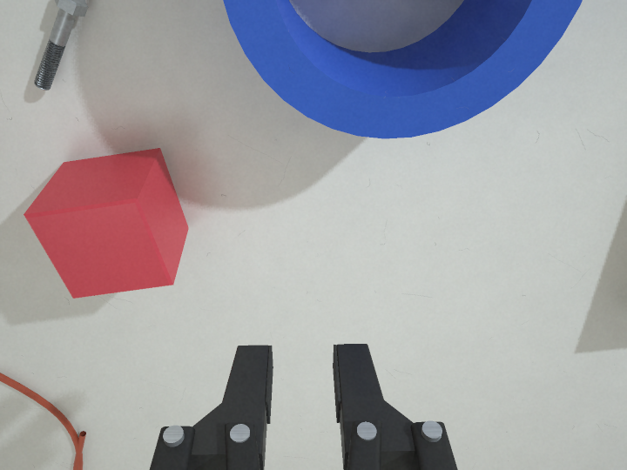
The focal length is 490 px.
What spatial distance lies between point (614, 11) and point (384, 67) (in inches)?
3.71

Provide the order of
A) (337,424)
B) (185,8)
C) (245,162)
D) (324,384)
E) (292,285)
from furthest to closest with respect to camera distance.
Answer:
(337,424)
(324,384)
(292,285)
(245,162)
(185,8)

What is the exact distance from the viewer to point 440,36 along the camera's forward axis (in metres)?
0.185

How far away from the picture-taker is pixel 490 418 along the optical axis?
35.0cm

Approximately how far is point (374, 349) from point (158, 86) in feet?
0.631

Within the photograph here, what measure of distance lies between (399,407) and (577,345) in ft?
0.396

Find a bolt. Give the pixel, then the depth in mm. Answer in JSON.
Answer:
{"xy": [58, 40], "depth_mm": 180}

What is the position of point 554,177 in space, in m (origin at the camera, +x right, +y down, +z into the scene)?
(0.114, -0.027, 0.234)

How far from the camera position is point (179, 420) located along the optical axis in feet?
1.095

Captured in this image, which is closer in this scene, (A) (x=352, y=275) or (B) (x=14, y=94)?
(B) (x=14, y=94)

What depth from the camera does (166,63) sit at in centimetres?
19.4

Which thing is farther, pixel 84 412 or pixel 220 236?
pixel 84 412

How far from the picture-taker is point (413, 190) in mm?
234

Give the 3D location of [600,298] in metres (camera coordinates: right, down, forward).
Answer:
(0.165, 0.036, 0.283)

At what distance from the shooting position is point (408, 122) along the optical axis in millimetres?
162

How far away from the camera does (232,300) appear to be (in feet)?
0.888

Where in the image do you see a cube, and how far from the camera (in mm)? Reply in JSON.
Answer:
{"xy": [111, 224], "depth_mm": 185}

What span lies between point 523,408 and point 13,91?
0.353m

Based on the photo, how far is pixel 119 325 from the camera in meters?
0.278
